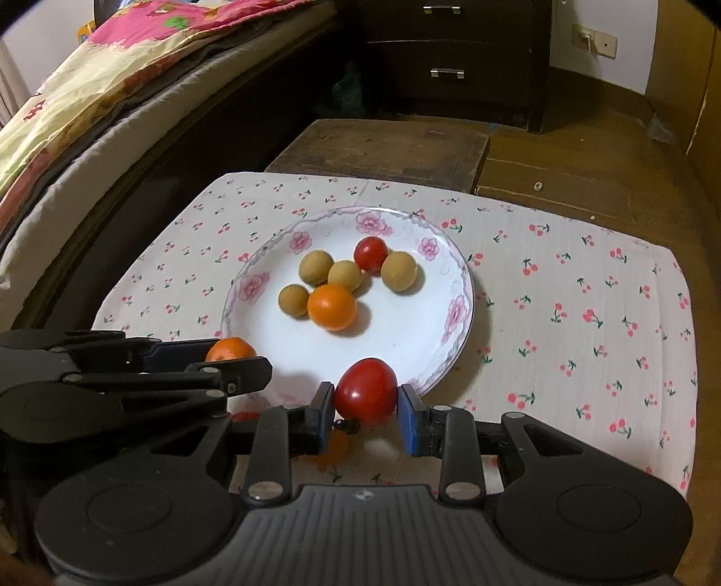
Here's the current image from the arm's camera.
Question: Is the small orange near x=331, y=304 too wide for a 6 cm grip?
(1) Yes
(2) No
Answer: 2

Question: Is the white floral plate near x=417, y=330 supposed to come closer to the camera or go farther from the camera to get to the red tomato near x=366, y=395?
(1) closer
(2) farther
Answer: 1

Question: in the picture, is the red tomato near x=366, y=395 down or up relative to the small orange near x=331, y=304?
(1) up
(2) down
Answer: 2

Question: the move from the white floral plate near x=417, y=330 to the small orange near x=331, y=304 in camera left/right, up/down, forward/back?
(1) 6.0 cm to the right, then 1.9 cm up, then 0.5 cm back
(2) 6.0 cm to the left, then 1.9 cm up, then 0.5 cm back
Answer: 2

